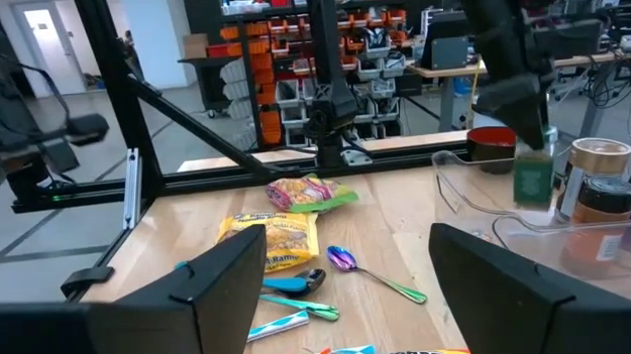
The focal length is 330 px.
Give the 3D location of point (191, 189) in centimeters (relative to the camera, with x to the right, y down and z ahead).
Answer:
(-24.8, 2.4, 64.9)

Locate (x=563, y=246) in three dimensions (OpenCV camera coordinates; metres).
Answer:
(0.275, 0.077, 0.356)

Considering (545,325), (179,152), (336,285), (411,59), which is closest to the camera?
(545,325)

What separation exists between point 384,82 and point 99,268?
6.570 feet

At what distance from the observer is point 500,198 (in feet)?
1.738

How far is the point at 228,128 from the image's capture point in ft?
11.291

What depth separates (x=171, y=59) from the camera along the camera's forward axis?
4.906 m

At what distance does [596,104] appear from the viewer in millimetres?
2442

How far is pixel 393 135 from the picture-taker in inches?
91.71

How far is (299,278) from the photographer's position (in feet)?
1.282

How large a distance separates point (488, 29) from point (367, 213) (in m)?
0.299

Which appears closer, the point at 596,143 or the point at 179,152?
the point at 596,143

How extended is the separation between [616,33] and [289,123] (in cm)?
228.5

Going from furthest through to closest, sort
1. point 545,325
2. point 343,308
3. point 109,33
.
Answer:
point 109,33 > point 343,308 > point 545,325

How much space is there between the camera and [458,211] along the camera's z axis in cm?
37.4

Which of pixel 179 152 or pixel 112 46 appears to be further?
pixel 179 152

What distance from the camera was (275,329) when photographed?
1.094 ft

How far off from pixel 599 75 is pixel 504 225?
110.80 inches

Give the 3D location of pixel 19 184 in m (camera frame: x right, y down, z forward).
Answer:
(-0.562, 0.014, 0.613)

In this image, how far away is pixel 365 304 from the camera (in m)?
0.362

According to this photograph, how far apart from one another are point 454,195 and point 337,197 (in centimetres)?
19.5
